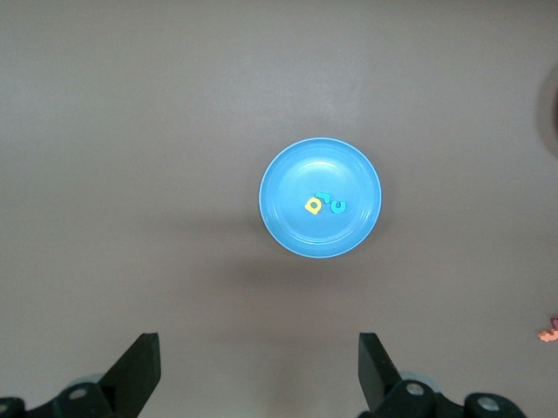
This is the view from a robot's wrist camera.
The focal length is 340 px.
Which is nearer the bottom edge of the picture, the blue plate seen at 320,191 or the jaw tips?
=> the jaw tips
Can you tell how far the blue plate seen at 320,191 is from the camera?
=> 56.4 cm
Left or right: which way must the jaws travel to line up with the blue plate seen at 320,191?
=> right
